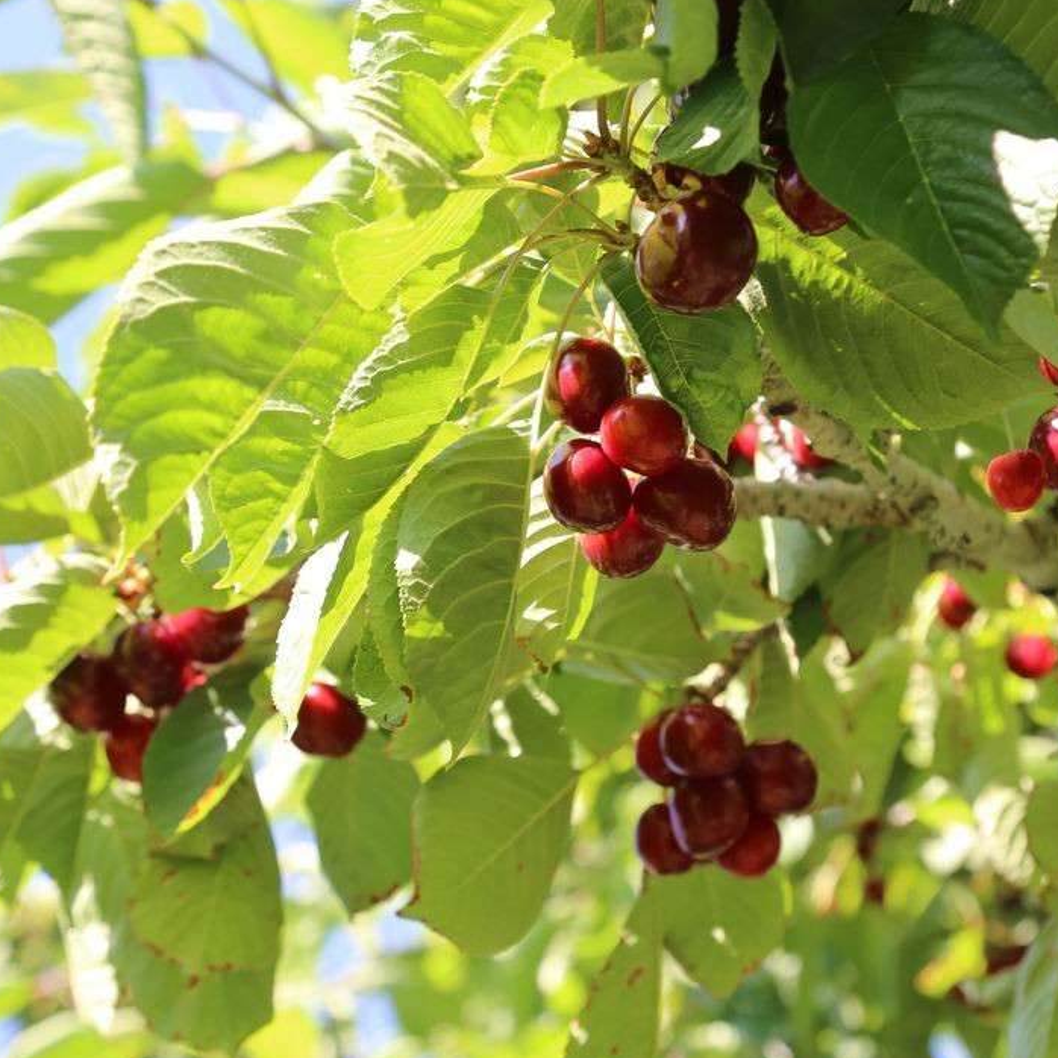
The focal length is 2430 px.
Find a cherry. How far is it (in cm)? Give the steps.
Position in the image: (696, 252)
Edge pixels: (647, 296), (743, 209)
Apparent size = sqrt((743 - 647)^2 + (296 - 209)^2) = 130 px
Real size: about 2.5 cm
Distance from the camera = focal length * real size / apparent size = 2430 * 2.5 / 130 = 46.7 cm
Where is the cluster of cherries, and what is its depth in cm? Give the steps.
Position in the image: (175, 675)
Edge pixels: (50, 681), (352, 699)
Apparent size = sqrt((352 - 50)^2 + (699 - 681)^2) = 303 px
Real size: about 7.9 cm
Distance from the camera = focal length * real size / apparent size = 2430 * 7.9 / 303 = 63.4 cm
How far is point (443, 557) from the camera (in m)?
0.495
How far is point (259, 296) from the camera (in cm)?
46.3
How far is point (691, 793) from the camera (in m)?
0.642
